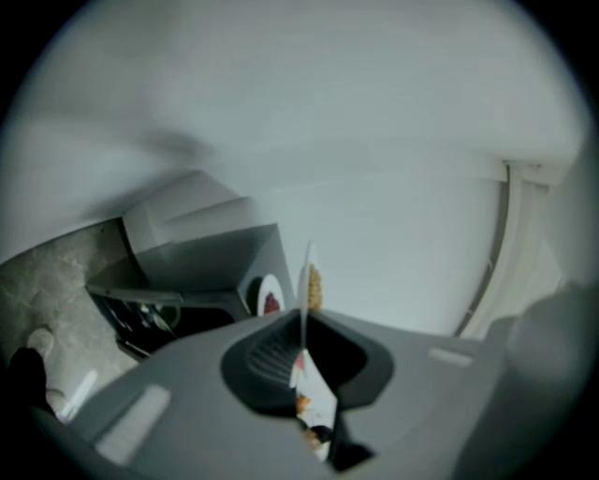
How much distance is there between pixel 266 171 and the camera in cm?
46.3

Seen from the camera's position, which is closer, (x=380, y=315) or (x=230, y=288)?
(x=230, y=288)

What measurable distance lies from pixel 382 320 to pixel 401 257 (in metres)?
0.435

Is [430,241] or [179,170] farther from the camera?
[430,241]

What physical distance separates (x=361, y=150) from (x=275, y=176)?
0.329 meters

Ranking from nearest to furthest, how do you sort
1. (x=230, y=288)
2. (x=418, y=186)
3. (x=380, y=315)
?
(x=230, y=288)
(x=418, y=186)
(x=380, y=315)

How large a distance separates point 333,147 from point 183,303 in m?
0.578

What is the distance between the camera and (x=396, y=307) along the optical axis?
71.0 cm

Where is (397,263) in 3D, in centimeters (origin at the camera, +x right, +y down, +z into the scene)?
(47.1, 11.5, 61.2)

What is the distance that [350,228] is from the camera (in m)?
0.548

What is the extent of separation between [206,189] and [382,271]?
85.0 cm

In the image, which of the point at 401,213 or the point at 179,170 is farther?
the point at 401,213

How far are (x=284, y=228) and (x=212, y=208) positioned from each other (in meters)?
0.298

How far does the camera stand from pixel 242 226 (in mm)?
533

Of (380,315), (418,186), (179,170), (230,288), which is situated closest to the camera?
(230,288)

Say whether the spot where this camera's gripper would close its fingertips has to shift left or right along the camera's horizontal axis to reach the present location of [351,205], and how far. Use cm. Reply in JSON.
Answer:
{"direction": "right", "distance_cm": 18.5}

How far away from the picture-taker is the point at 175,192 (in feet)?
1.529

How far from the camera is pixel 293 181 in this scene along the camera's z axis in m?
0.483

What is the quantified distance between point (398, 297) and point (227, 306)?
0.867 metres

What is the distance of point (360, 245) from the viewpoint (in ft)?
1.879

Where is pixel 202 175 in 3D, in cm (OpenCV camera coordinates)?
(-38.3, -25.1, 45.5)

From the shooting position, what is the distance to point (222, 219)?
519 mm

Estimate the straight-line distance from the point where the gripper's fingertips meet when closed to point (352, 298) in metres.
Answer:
0.657

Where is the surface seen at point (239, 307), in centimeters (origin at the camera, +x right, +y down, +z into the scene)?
(-8.5, 9.3, 17.4)

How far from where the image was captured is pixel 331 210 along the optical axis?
523 millimetres

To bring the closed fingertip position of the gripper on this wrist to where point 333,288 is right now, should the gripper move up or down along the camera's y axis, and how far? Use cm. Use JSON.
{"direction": "down", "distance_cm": 17.3}

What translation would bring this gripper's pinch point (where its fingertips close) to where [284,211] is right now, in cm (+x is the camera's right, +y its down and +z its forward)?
(-6.9, -16.2, 41.1)
